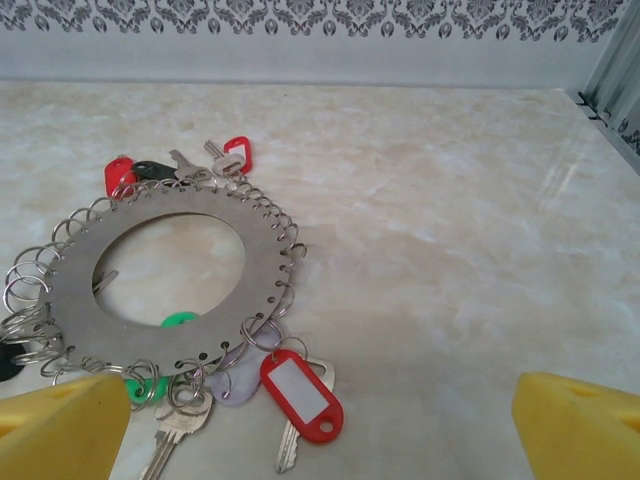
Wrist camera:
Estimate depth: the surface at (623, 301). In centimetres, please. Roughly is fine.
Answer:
Estimated at 22 cm.
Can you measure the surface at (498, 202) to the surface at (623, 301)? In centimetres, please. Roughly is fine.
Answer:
Roughly 10 cm.
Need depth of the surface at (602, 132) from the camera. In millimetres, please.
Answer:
Depth: 358 mm.
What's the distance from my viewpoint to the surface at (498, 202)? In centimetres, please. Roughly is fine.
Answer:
It's about 28 cm away.
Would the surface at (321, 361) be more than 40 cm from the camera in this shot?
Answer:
nope
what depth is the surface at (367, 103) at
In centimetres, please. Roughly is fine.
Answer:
That's 38 cm.
